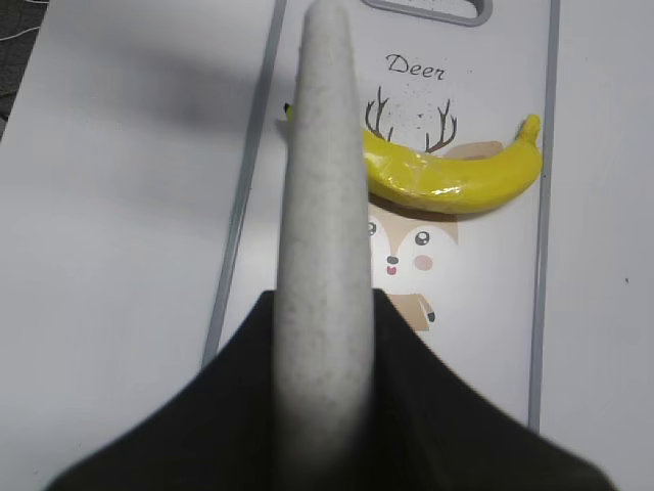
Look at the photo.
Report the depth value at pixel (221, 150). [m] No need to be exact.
0.36 meters

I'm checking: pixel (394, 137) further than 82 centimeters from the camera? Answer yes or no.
No

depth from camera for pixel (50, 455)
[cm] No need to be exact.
31 centimeters

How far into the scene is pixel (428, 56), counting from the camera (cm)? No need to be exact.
39 centimeters

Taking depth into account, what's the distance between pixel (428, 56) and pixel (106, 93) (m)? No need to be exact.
0.24 meters

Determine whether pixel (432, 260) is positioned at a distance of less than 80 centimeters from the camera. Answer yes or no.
Yes

